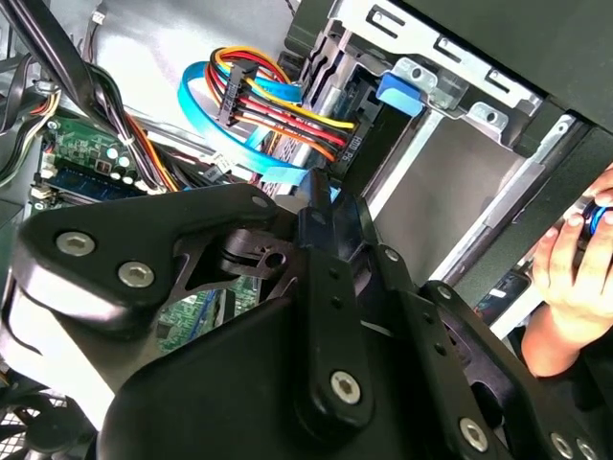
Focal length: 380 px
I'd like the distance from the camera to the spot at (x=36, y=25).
0.144m
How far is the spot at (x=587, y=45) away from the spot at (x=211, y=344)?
0.143m
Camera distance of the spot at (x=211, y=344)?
0.070m
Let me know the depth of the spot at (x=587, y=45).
0.120m
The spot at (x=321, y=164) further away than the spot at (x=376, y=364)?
yes
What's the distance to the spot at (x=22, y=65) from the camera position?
0.187m
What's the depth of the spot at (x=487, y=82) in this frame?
0.128m
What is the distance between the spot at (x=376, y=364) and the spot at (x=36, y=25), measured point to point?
0.171m
